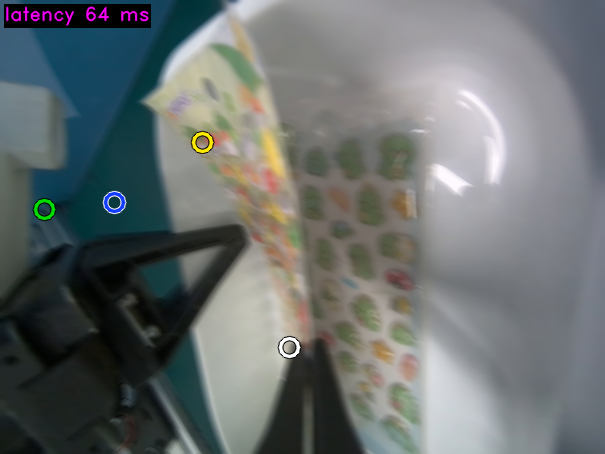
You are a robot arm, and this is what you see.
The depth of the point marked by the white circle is 7.3 inches.
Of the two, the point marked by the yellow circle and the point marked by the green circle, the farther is the point marked by the green circle.
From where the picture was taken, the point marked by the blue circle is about 14.9 inches away.
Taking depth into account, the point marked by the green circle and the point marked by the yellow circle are 20.0 inches apart.
